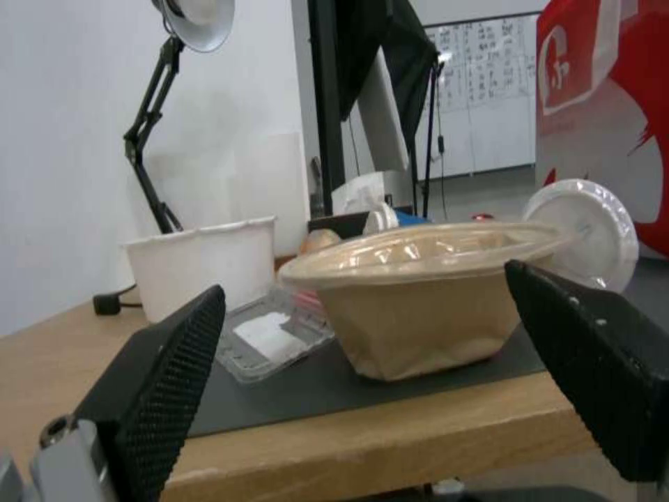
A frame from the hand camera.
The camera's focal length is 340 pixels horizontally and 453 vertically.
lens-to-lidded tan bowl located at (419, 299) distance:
0.196 metres
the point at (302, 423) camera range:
0.204 metres
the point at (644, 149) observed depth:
0.419 metres
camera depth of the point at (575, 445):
0.185 metres
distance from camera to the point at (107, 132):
0.766 metres
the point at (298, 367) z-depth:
0.268 metres
